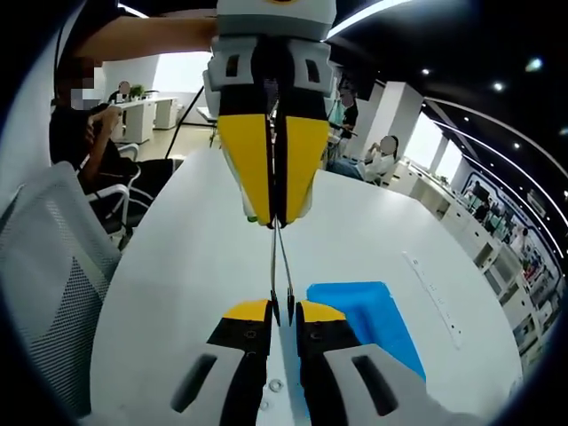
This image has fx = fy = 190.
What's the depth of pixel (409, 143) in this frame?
148.4 in.
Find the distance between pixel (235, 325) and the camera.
2.9 in.
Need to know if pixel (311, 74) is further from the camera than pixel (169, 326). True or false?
False.
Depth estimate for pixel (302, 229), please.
14.4 in.
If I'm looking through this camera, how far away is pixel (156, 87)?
106.8 in.
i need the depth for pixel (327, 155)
86.7 in.
